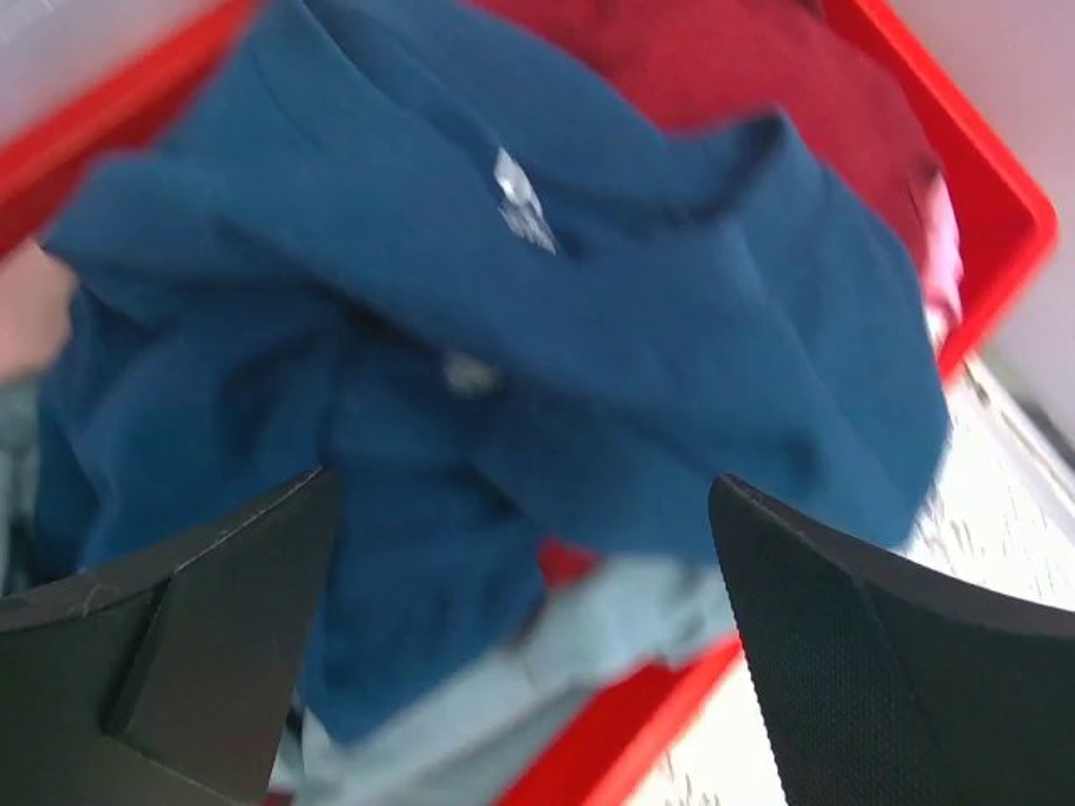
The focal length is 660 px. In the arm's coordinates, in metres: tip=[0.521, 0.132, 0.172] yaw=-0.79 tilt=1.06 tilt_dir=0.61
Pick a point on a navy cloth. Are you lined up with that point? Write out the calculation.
Navy cloth: pixel (699, 289)
Going straight down, the gripper lands at: (481, 493)
Error right in the picture ≈ 0.045 m
Error up in the picture ≈ 0.048 m
Picture right, in the arm's axes = (cos(yaw), sin(yaw)) = (cos(-0.79), sin(-0.79)) = (0.704, -0.710)
Picture up, in the arm's axes = (-sin(yaw), cos(yaw)) = (0.710, 0.704)
Move = error right * picture right + error up * picture up = 0.045 * (0.704, -0.710) + 0.048 * (0.710, 0.704) = (0.066, 0.002) m
New position = tip + move = (0.521, 0.132) + (0.066, 0.002) = (0.587, 0.134) m
Distance to move = sqrt(0.066^2 + 0.002^2) = 0.066 m
Lined up (within 0.02 m)? 0.066 >= 0.02, so no
